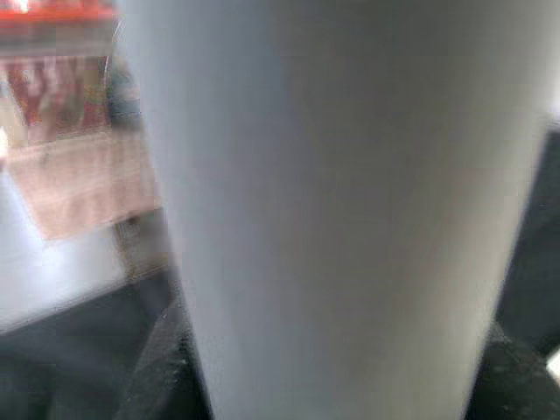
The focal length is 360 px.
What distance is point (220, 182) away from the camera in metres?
0.05

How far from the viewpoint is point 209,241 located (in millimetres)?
51

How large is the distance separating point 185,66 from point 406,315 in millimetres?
46

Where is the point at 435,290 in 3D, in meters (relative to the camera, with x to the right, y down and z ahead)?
(0.023, 0.013, 0.053)

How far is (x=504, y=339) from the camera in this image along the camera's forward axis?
0.07 meters

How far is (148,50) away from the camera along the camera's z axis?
41 mm

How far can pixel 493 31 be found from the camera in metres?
0.04

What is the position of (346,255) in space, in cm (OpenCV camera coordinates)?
(0.9, 0.7, 4.8)

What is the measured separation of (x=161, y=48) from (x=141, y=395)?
0.06 m

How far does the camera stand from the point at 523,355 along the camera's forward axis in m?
0.06

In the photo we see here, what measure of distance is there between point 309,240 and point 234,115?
19 millimetres

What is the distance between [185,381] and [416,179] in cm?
5.3

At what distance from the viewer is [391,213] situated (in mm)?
46

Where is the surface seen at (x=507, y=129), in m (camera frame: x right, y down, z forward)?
(0.029, -0.010, 0.046)

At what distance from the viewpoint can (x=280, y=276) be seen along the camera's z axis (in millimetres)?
50

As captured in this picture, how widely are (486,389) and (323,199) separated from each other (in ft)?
0.16

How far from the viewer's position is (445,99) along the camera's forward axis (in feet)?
0.14
